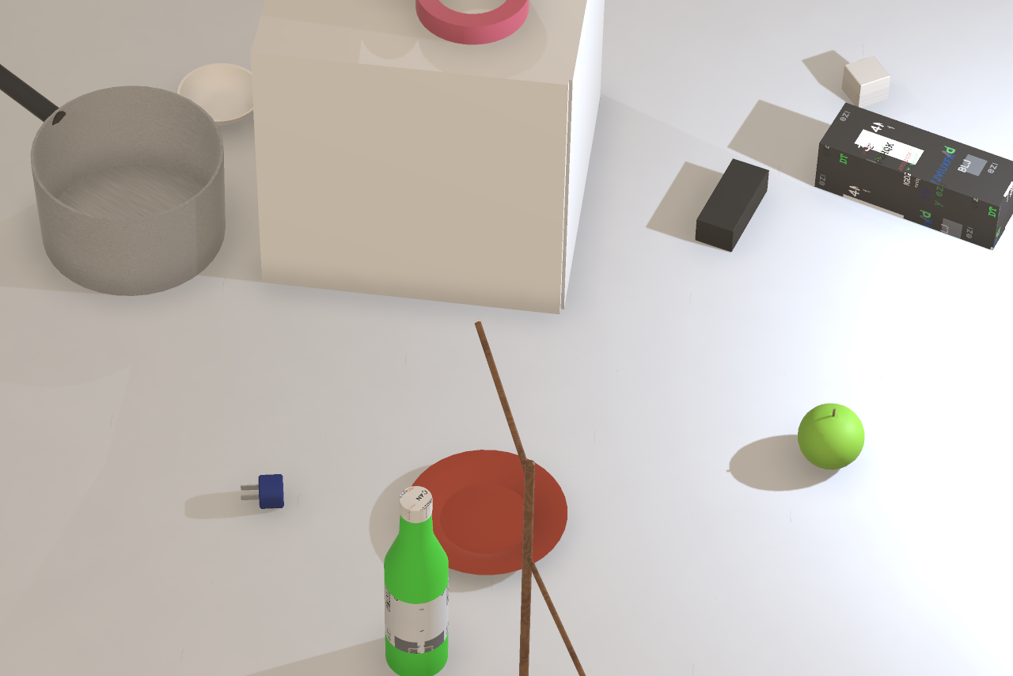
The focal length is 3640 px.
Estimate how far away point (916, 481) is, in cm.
363.7
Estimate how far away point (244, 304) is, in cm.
378.8
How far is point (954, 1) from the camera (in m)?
4.124
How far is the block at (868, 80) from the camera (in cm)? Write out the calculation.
Physical size ≈ 5.5 cm
Opposite edges: (842, 90), (888, 74)
Apparent size = √((888 - 842)² + (90 - 74)²) = 49 px
Distance from the camera = focal length × physical size / apparent size = 3640 × 5.5 / 49 = 408.6 cm
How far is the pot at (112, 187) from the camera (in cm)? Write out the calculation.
Physical size ≈ 22.7 cm
Opposite edges: (112, 87), (112, 294)
Apparent size = 294 - 87 = 207 px
Distance from the camera = focal length × physical size / apparent size = 3640 × 22.7 / 207 = 399.2 cm
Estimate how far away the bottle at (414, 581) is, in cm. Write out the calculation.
Physical size ≈ 5.9 cm
Opposite edges: (384, 581), (448, 581)
Apparent size = 448 - 384 = 64 px
Distance from the camera = focal length × physical size / apparent size = 3640 × 5.9 / 64 = 335.6 cm
